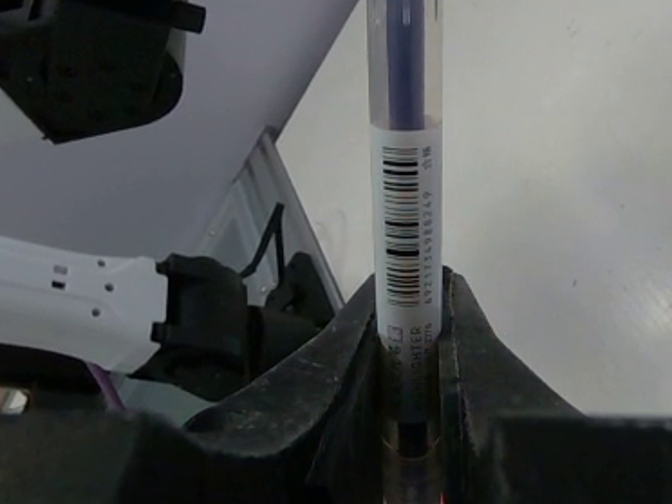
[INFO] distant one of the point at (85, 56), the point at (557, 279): point at (557, 279)
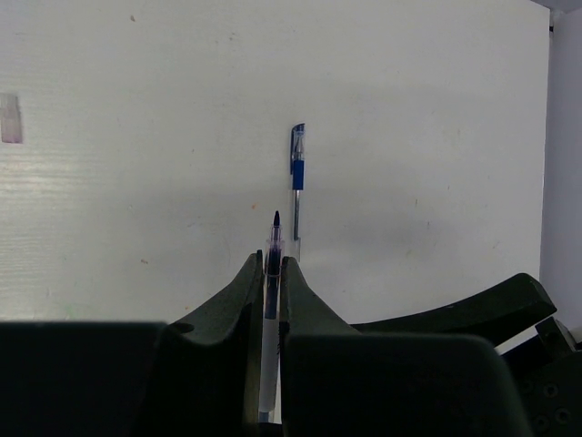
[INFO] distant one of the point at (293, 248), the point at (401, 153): point at (401, 153)
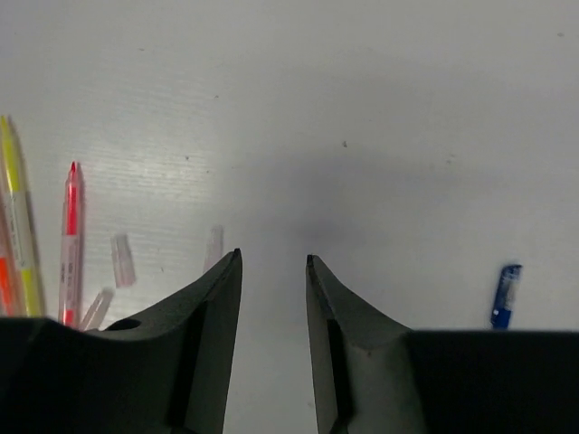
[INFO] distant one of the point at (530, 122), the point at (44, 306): point at (530, 122)
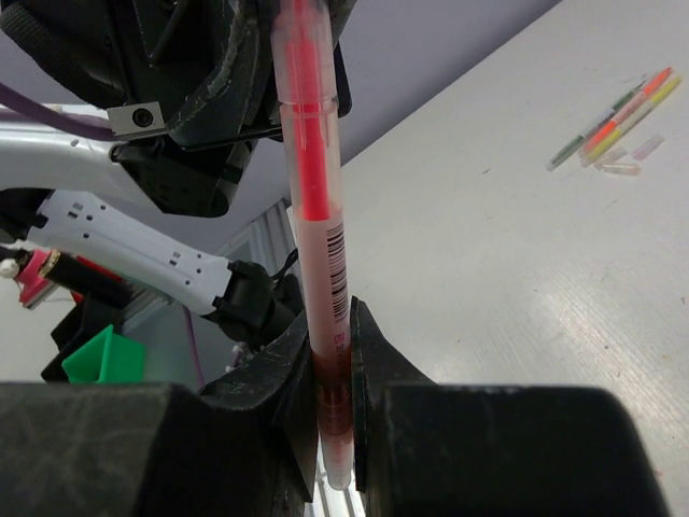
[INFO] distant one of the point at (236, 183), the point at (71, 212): point at (71, 212)
